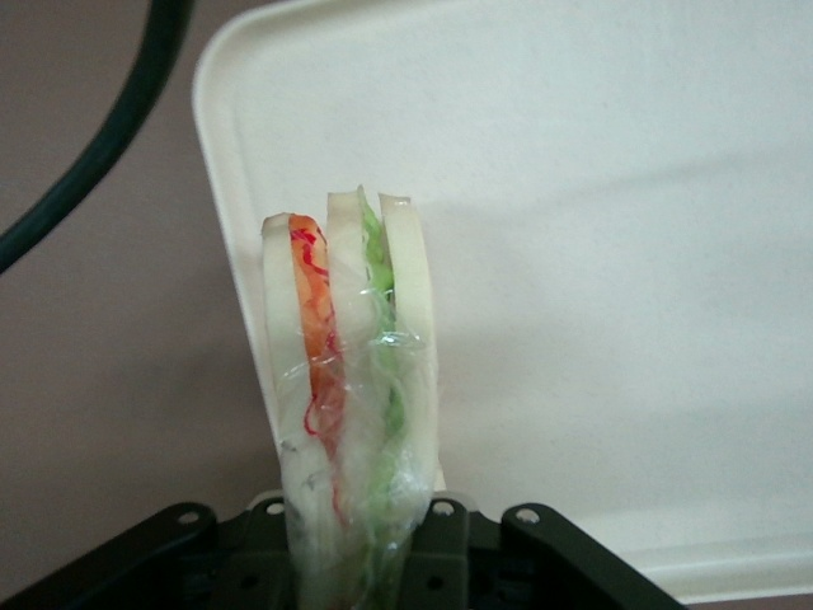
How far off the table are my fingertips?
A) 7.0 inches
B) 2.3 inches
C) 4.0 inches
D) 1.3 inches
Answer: B
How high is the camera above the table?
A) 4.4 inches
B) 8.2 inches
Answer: B
